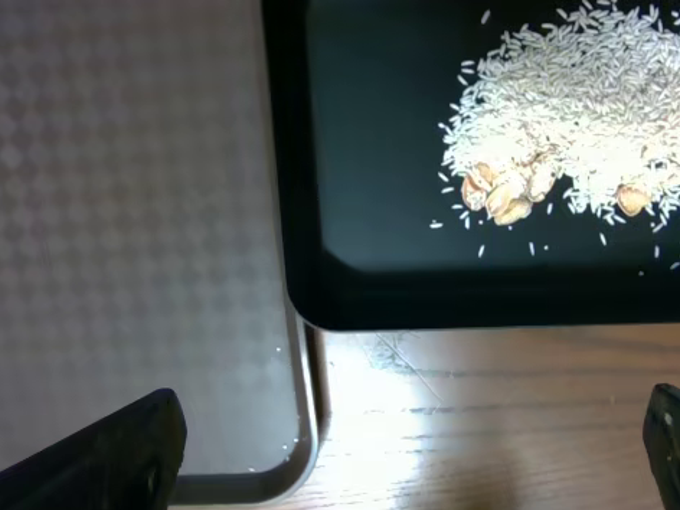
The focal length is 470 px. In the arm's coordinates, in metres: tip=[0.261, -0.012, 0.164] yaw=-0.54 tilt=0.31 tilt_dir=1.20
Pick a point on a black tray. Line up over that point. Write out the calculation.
Black tray: at (381, 287)
Going straight down, the gripper lands at: (423, 279)
Error right in the image ≈ -0.024 m
Error up in the image ≈ -0.004 m
Image right, in the arm's axes = (cos(yaw), sin(yaw)) = (cos(-0.54), sin(-0.54)) = (0.858, -0.514)
Image up, in the arm's axes = (-sin(yaw), cos(yaw)) = (0.514, 0.858)
Move = error right · image right + error up · image up = -0.024 · (0.858, -0.514) + (-0.004) · (0.514, 0.858) = (-0.023, 0.009) m
Goal = tip + move = (0.261, -0.012) + (-0.023, 0.009) = (0.238, -0.003) m
Distance to move = √((-0.023)² + 0.009²) = 0.025 m
Lined up before moving (within 0.02 m)? 0.025 ≥ 0.02, so no
